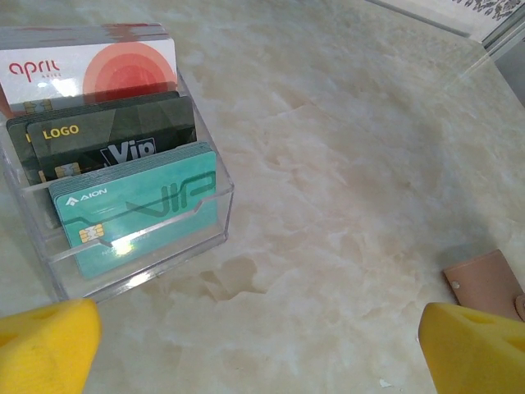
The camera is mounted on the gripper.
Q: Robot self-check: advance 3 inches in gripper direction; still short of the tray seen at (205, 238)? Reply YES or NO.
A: YES.
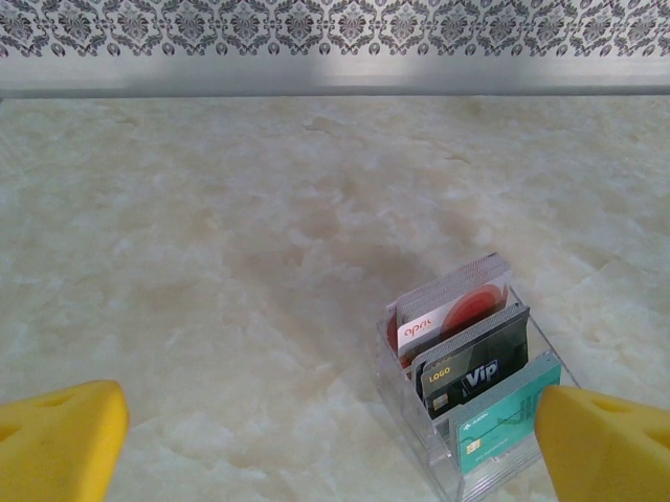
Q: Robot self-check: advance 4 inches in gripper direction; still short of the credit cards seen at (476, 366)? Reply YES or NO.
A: YES.
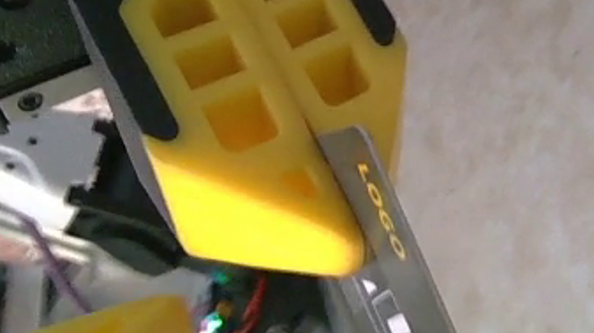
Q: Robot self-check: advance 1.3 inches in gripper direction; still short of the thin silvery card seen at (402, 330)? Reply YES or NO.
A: NO.
